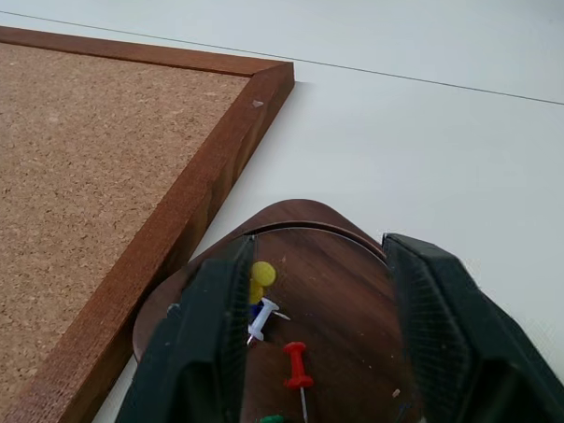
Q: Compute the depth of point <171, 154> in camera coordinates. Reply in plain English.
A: Looking through the camera, point <171, 154> is about 0.176 m away.
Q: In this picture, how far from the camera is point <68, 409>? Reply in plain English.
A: The depth of point <68, 409> is 0.106 m.
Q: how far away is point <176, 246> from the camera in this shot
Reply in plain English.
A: The z-distance from the camera to point <176, 246> is 0.142 m.
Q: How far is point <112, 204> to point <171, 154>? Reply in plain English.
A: Point <112, 204> and point <171, 154> sit about 0.036 m from each other.
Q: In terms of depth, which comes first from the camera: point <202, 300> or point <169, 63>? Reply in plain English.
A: Checking point <202, 300> against point <169, 63>, the one with less depth is point <202, 300>.
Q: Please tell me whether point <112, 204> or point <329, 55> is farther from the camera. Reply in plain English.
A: Depth comparison of point <112, 204> and point <329, 55>: the farther is point <329, 55>.
